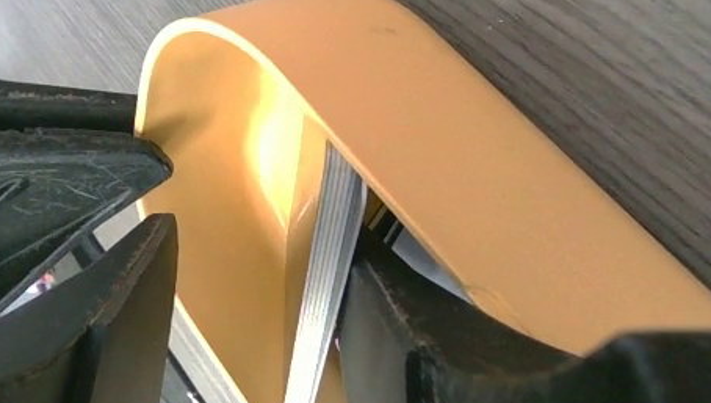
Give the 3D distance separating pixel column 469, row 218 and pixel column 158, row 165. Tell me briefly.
Straight line: 0.085 m.
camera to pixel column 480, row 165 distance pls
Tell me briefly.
About 0.116 m.
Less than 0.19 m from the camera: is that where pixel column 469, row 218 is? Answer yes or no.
yes
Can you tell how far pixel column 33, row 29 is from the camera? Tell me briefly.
About 0.316 m from the camera.
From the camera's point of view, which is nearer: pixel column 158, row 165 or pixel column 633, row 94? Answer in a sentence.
Pixel column 633, row 94 is nearer.
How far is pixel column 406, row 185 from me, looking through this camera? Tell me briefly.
Approximately 0.107 m.
